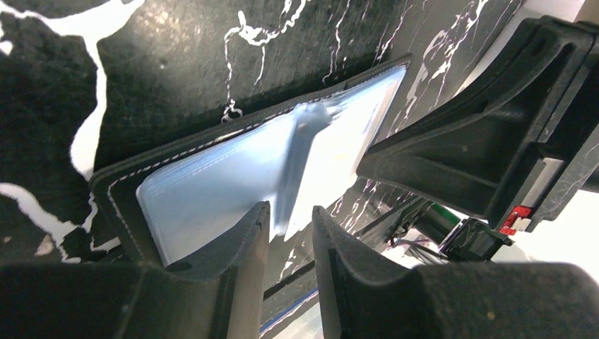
Is the spot at (326, 122) nearer the camera than the spot at (225, 75), or is it the reverse? Tell me briefly.
Closer: the spot at (225, 75)
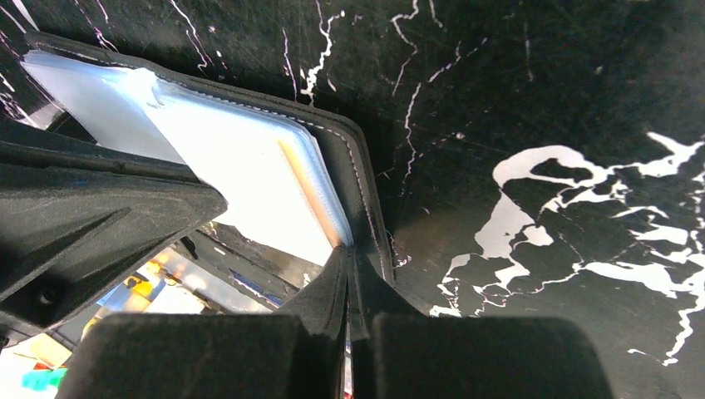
Is the spot at (436, 159) nearer the camera than the spot at (204, 242), or is it the reverse? Tell me briefly.
Closer: the spot at (436, 159)
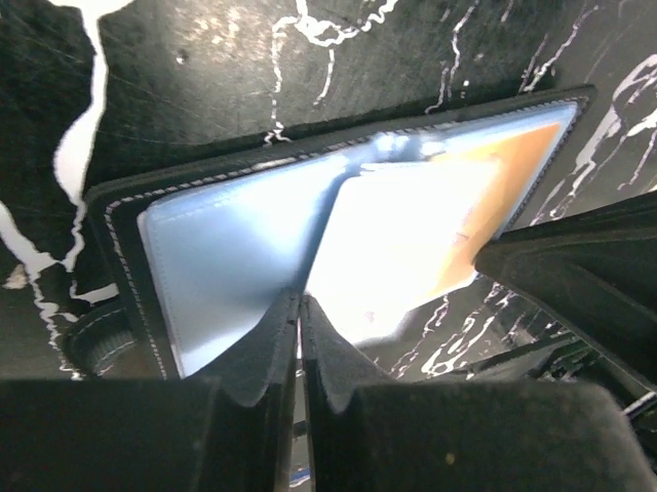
Is the spot at (505, 259) nearer the camera than the spot at (399, 60), or is it the reverse? Tell me briefly.
Closer: the spot at (399, 60)
